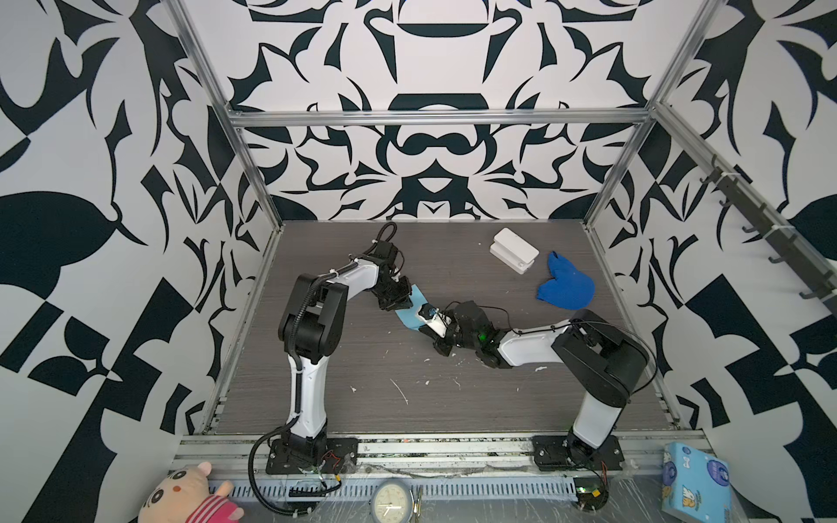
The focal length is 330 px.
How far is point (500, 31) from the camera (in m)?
0.809
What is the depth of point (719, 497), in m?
0.666
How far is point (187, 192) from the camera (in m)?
0.811
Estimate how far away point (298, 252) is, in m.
1.198
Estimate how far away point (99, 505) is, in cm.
57.0
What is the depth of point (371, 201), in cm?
122.8
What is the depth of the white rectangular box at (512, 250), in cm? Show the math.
Edge pixels: (492, 237), (533, 264)
Real size: about 15.8 cm
Size in the image = sqrt((533 - 492)^2 + (264 - 237)^2) = 49 px
Depth = focal length * real size / size in the image = 330 * 15.8 / 49 = 106.4 cm
